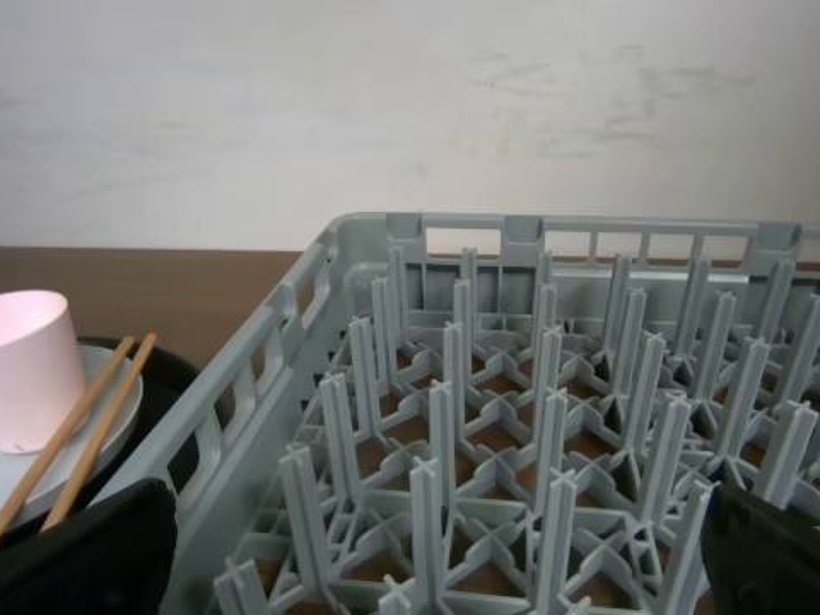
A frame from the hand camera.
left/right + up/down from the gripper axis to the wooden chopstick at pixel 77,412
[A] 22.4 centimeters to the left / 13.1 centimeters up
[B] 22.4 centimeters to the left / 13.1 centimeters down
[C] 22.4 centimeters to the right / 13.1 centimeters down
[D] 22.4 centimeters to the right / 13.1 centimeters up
B
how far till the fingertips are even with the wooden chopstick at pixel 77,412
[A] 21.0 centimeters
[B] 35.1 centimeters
A
